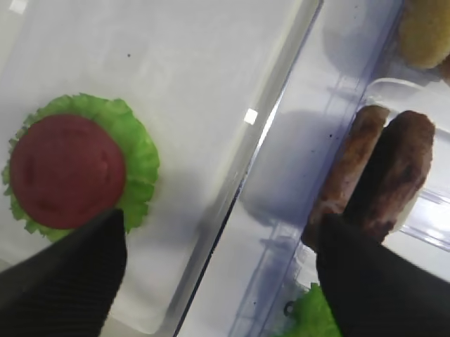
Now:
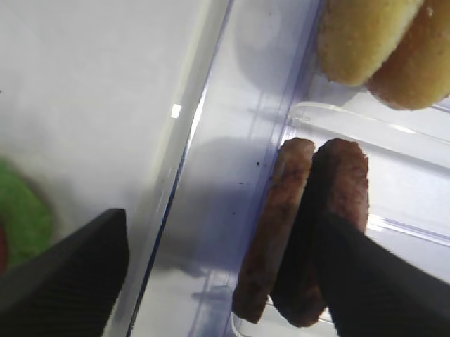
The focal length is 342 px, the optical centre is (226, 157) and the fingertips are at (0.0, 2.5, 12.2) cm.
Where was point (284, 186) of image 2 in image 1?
[362, 135]
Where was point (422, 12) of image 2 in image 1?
out of view
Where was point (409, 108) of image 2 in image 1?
out of view
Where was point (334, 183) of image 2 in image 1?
[403, 140]
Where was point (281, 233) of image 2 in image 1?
[356, 170]
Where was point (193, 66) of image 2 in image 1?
[283, 46]
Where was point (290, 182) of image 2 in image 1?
[367, 133]
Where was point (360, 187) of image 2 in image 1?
[426, 144]
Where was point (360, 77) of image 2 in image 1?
[436, 57]
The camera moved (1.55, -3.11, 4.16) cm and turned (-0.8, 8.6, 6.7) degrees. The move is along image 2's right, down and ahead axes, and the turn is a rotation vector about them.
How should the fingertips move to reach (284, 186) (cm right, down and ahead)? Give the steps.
Match in image 1: (362, 135)
Lens distortion: small
With the camera's turn undone = (362, 135) rotated by (0.8, -8.6, -6.7) degrees = (302, 119)
Shift in y = 119 - 186 = -67 px
Pixels from centre = 119 - 157 = -38 px
Depth = (focal length × move down - pixels from centre × move ahead) / shift = (342 × (-3.11) - (-38) × 4.16) / (-67) = (-1063.62 - (-158.08)) / (-67) = -905.54 / (-67) = 13.5 cm
Right of the camera = (x - centre x) × depth / focal length = (284 - 226) × 13.5 / 342 = 2.3 cm
Down from the camera = (y - centre y) × depth / focal length = (186 - 157) × 13.5 / 342 = 1.1 cm
Offset = (right, down, depth) - fingertips = (2.3, 1.1, 13.5) - (0.0, 2.5, 12.2) = (2.3, -1.4, 1.3) cm
Between the fingers? no
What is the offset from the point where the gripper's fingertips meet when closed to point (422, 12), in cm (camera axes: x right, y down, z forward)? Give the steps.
Match in image 1: out of view, so can't triangulate
Depth ≈ 14.8 cm
Right of the camera = (x - centre x) × depth / focal length = (422 - 226) × 14.8 / 342 = 8.5 cm
Down from the camera = (y - centre y) × depth / focal length = (12 - 157) × 14.8 / 342 = -6.3 cm
Offset = (right, down, depth) - fingertips = (8.5, -6.3, 14.8) - (0.0, 2.5, 12.2) = (8.5, -8.8, 2.6) cm
Between the fingers? no
